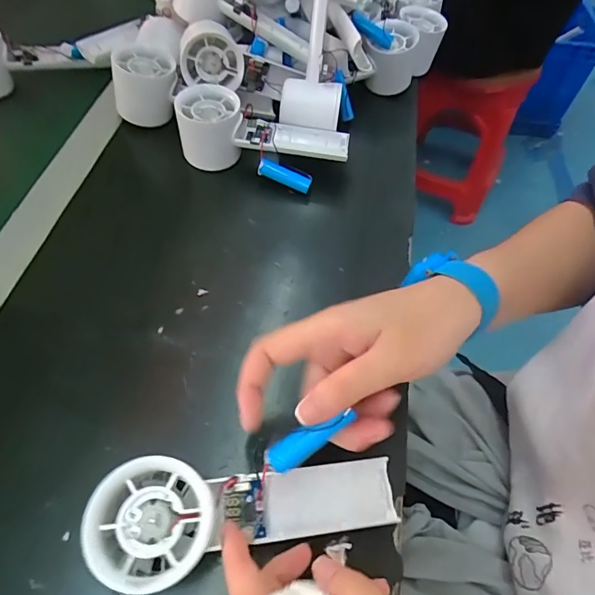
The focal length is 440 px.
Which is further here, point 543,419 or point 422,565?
point 422,565

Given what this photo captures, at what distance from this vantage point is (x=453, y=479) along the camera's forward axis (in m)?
0.408

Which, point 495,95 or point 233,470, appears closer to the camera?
point 233,470

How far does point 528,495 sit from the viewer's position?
0.321 metres

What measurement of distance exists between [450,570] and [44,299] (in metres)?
0.378

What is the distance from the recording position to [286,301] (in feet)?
1.145

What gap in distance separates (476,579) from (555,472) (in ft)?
0.350

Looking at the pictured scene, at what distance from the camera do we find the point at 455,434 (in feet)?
1.385

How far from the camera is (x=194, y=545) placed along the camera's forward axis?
0.211 meters

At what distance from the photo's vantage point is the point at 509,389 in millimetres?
354

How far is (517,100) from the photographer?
3.813ft

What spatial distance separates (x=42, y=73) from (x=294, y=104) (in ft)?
0.958

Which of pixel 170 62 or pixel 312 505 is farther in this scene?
pixel 170 62

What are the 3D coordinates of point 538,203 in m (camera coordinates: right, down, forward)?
(0.911, -0.355, 1.657)

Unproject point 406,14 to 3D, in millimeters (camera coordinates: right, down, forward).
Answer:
(127, -328, 506)

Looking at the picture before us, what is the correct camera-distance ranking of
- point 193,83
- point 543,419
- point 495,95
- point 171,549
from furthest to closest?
point 495,95 > point 193,83 > point 543,419 > point 171,549

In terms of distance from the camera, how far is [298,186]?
407 mm

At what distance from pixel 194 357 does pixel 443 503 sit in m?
0.270

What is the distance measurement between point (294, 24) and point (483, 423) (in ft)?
1.470

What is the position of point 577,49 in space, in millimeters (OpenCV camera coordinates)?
(907, -802, 1409)

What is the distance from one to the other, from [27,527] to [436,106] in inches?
46.92

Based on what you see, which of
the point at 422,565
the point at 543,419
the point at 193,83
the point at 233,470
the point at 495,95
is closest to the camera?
the point at 233,470

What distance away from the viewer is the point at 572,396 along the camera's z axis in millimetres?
282
